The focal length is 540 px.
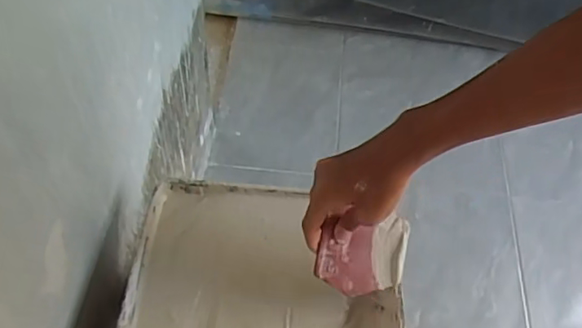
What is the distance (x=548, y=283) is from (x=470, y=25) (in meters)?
0.635

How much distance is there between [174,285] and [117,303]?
0.465 ft

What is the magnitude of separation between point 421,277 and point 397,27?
0.640 metres

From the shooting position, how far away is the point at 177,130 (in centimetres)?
89.9

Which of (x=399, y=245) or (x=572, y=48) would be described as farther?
(x=399, y=245)

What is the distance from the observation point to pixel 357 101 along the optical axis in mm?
1329

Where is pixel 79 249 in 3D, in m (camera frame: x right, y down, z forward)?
(-0.209, 0.084, 0.538)

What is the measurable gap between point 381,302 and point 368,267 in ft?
0.205

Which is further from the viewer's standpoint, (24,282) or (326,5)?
(326,5)

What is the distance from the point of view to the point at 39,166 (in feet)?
1.414

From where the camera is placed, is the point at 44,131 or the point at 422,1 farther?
the point at 422,1

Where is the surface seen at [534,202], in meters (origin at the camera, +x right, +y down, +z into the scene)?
(0.526, 0.084, 1.174)

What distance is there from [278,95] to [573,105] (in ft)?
3.210

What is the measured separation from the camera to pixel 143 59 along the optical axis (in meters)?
0.671

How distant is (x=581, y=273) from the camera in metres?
1.135

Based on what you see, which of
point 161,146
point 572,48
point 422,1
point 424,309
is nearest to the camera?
point 572,48

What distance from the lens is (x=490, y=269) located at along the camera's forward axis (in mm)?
1098

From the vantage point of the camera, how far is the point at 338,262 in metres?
0.533

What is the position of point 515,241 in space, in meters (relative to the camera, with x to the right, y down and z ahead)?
(0.468, 0.161, 1.133)

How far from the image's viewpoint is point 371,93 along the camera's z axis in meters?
1.353

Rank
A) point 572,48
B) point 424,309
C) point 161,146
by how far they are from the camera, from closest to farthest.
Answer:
point 572,48 → point 161,146 → point 424,309

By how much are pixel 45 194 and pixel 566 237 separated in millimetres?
1077

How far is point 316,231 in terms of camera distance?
519 millimetres
